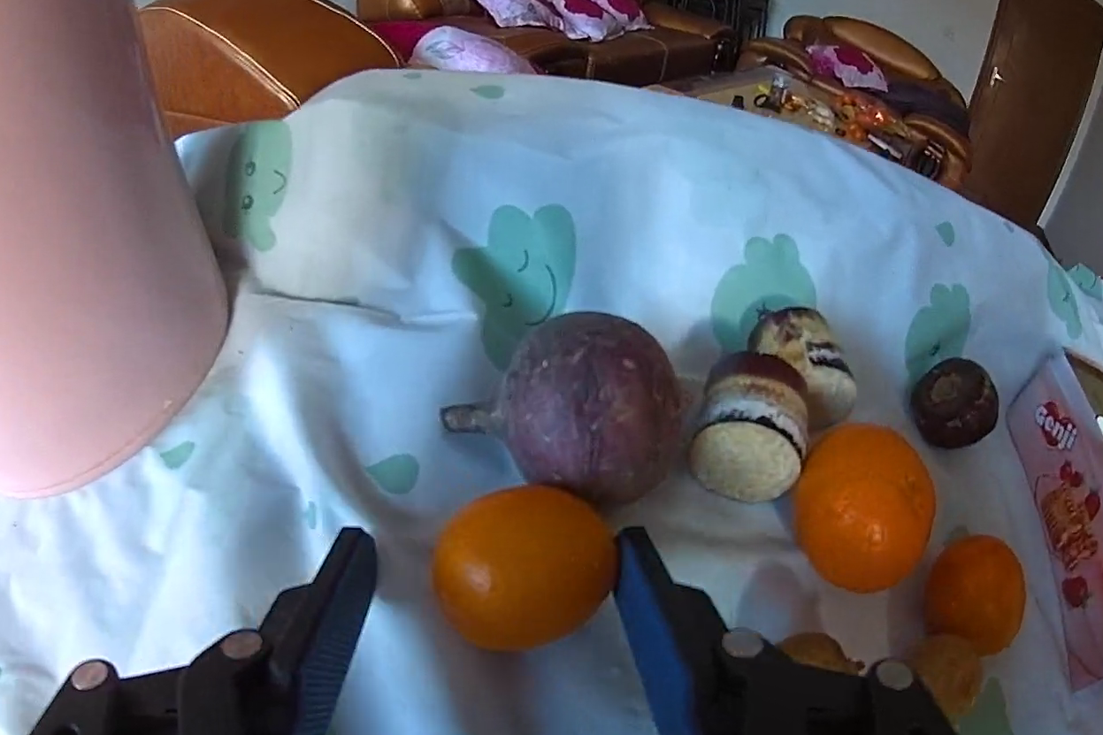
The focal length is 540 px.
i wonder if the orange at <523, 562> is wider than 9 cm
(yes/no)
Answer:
No
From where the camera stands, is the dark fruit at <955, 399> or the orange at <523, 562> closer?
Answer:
orange
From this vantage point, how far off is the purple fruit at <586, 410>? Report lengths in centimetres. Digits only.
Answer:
11.5
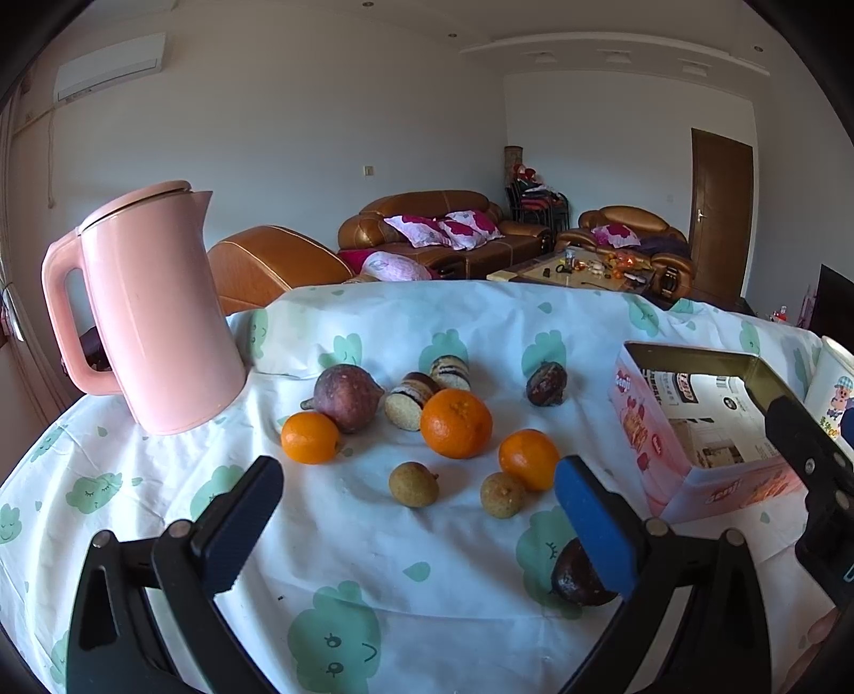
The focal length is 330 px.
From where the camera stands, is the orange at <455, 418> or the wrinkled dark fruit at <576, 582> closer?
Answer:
wrinkled dark fruit
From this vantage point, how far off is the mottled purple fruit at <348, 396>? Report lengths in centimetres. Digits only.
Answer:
21.9
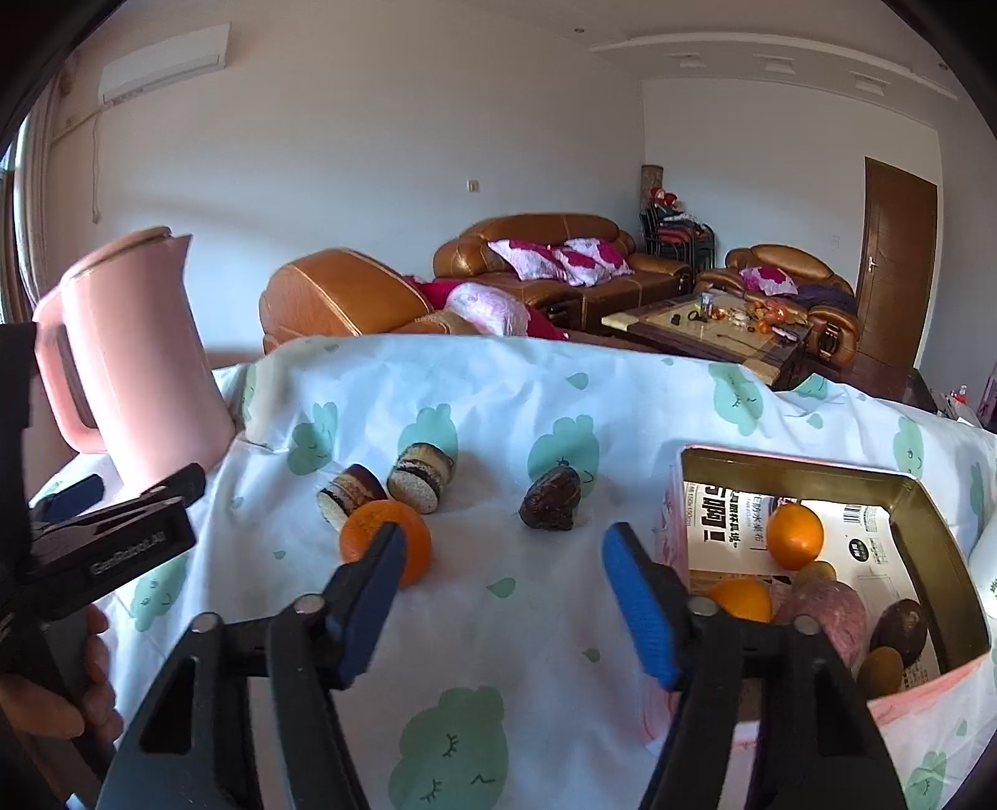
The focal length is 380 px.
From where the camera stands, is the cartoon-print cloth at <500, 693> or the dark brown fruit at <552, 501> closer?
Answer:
cartoon-print cloth
